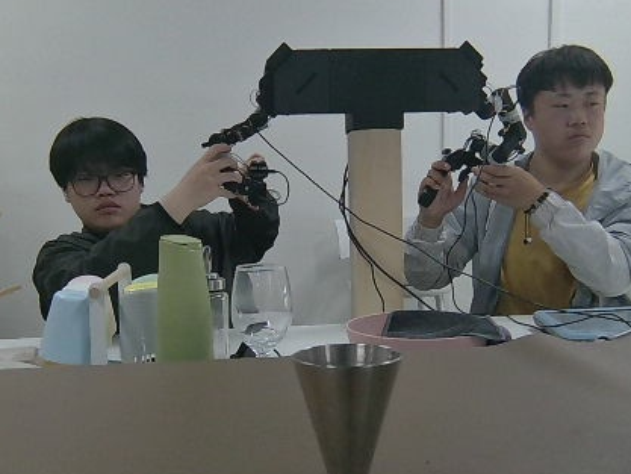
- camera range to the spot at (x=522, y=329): 1.38 m.
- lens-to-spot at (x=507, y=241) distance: 1.76 m.
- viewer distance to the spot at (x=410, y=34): 2.70 m.
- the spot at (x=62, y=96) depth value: 2.54 m.
